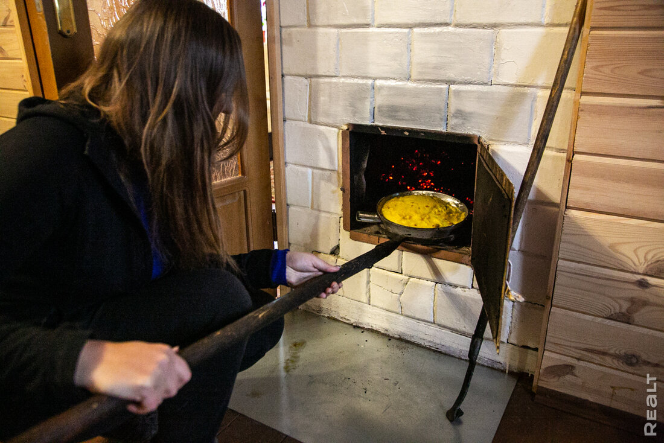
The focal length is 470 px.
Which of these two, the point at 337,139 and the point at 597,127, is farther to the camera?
the point at 337,139

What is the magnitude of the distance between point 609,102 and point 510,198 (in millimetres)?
498

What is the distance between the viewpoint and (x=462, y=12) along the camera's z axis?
1519mm

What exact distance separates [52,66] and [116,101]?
529 millimetres

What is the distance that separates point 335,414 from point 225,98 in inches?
41.1

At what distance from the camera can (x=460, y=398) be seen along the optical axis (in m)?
1.51

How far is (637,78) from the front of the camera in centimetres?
122

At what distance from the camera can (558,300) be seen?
57.9 inches

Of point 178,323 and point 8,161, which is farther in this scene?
point 178,323

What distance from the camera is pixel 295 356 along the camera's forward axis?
183cm

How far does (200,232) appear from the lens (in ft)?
3.56

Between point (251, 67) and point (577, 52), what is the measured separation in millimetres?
1189

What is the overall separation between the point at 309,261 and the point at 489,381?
33.6 inches

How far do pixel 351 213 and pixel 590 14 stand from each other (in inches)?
41.3

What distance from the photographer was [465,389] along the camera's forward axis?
4.96 ft

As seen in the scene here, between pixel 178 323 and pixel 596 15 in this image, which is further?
pixel 596 15

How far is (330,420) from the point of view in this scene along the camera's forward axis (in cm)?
149

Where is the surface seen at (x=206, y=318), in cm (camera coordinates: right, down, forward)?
(-27, 21, 101)

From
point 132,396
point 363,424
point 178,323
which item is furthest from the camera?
point 363,424

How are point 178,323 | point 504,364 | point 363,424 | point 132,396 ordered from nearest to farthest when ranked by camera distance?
point 132,396 → point 178,323 → point 363,424 → point 504,364

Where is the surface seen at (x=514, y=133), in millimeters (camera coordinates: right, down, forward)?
(591, -284, 1529)

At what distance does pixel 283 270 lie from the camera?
134cm

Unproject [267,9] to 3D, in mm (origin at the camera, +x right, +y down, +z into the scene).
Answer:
(-256, -836, 1868)
